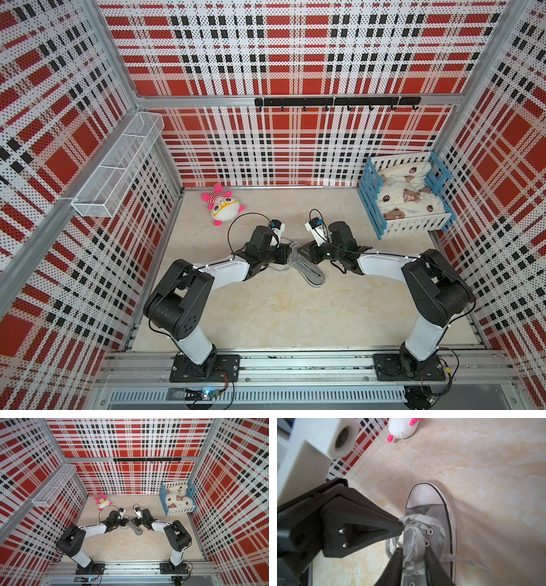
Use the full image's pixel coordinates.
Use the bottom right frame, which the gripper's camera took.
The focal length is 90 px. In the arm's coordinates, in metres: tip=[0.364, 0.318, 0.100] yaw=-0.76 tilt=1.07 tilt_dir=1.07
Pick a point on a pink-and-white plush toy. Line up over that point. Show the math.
Pink-and-white plush toy: at (402, 428)
Going straight down, the gripper lands at: (412, 554)
Offset right in the picture ~ -0.049 m
Offset up in the picture ~ 0.341 m
Picture right, in the arm's axes = (cos(yaw), sin(yaw)) = (cos(-0.76), sin(-0.76)) = (0.725, -0.689)
Picture up, in the arm's axes = (-sin(yaw), cos(yaw)) = (0.689, 0.725)
Move = offset right * picture right + offset up * picture up = -0.049 * (0.725, -0.689) + 0.341 * (0.689, 0.725) = (0.199, 0.281) m
Target = tip + move = (0.364, 0.318) + (0.199, 0.281) = (0.563, 0.599) m
Length of the move = sqrt(0.199**2 + 0.281**2) = 0.344 m
Lined up before the move (within 0.02 m)? 0.344 >= 0.02, so no
